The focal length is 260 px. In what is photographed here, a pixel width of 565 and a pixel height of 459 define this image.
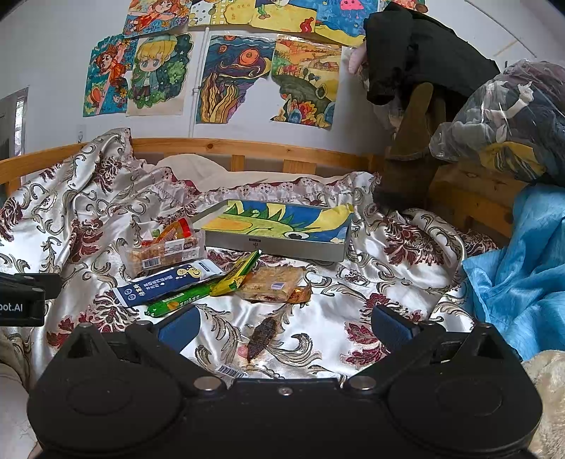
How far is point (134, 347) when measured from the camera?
0.071m

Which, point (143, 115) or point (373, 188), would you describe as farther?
point (143, 115)

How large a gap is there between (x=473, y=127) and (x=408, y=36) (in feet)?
1.297

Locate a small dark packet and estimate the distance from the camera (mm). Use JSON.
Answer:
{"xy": [263, 337], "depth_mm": 303}

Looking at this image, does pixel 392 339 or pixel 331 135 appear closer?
pixel 392 339

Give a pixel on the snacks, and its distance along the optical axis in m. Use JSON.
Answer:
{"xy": [198, 272], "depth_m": 0.405}

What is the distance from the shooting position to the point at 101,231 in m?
0.452

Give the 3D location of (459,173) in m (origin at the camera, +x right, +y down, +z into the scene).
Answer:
(0.444, -0.179, 0.552)

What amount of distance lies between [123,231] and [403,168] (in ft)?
2.102

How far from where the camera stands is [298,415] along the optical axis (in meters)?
0.046

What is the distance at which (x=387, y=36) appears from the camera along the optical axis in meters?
0.511

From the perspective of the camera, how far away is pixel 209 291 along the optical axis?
38.4 cm

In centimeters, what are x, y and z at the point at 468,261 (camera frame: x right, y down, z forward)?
(29.7, 2.9, 35.5)

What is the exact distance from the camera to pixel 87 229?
46.7cm

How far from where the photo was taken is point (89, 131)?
834mm

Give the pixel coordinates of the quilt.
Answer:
[406,279]

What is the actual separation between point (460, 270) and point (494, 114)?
0.921 ft

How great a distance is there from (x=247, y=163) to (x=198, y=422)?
942mm

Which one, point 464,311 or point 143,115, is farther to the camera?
point 143,115

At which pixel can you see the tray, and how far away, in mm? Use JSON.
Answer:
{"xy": [283, 245], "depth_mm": 483}

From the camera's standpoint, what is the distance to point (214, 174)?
867mm
